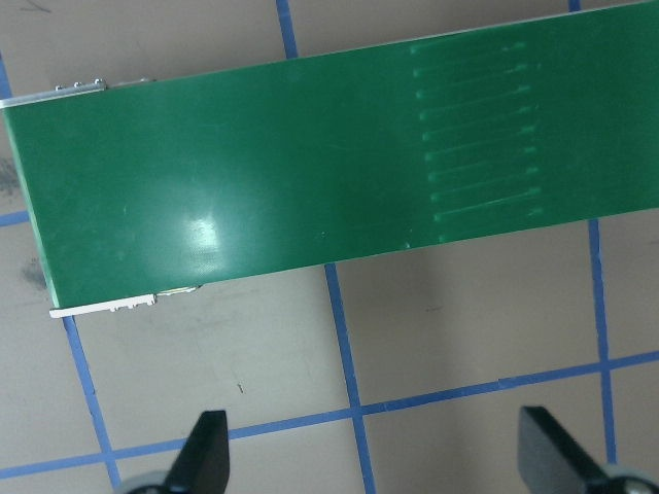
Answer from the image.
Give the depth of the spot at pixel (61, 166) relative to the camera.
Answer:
34.3 centimetres
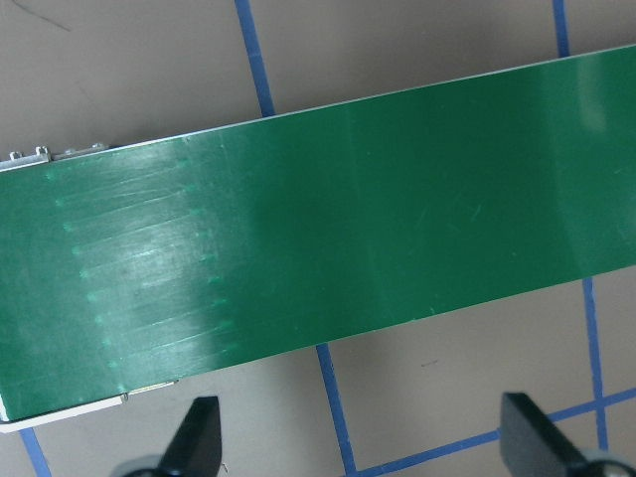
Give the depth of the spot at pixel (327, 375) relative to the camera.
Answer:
38.8 centimetres
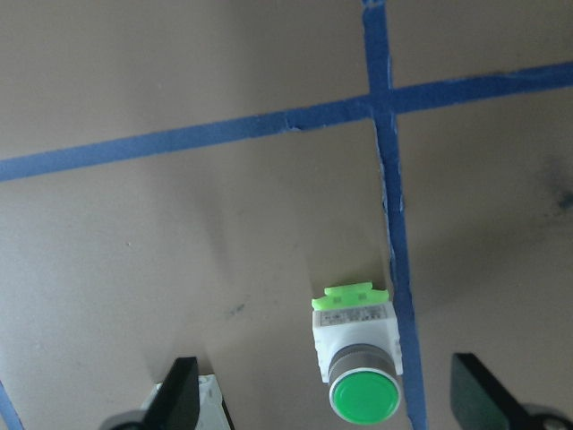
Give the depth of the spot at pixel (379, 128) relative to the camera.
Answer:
18.6 centimetres
